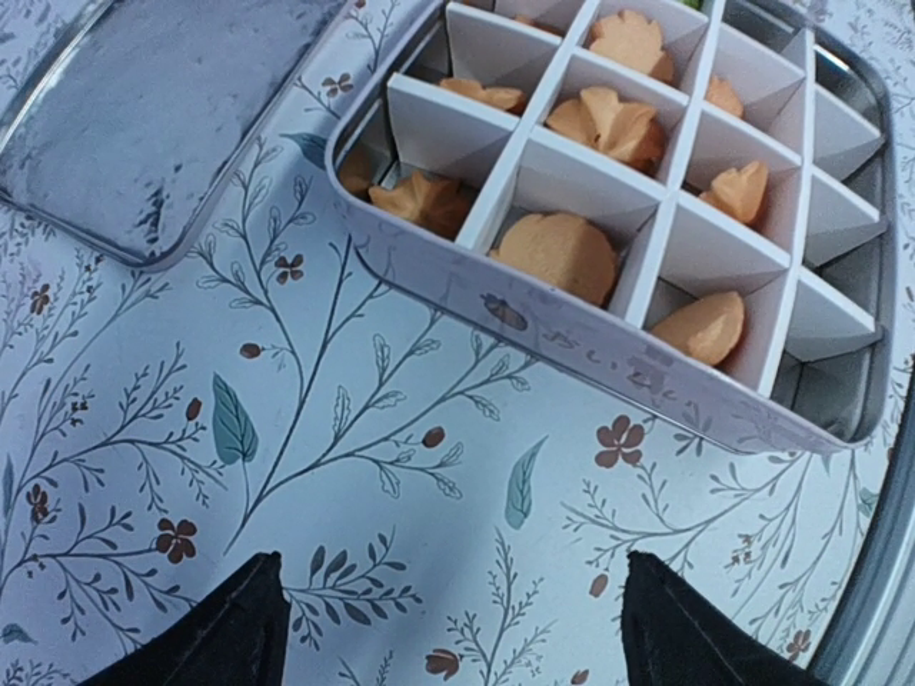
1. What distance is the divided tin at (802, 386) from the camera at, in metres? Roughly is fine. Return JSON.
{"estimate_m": 0.16}
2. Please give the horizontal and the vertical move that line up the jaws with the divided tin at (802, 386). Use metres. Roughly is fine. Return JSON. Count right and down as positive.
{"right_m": 0.14, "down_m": 0.00}
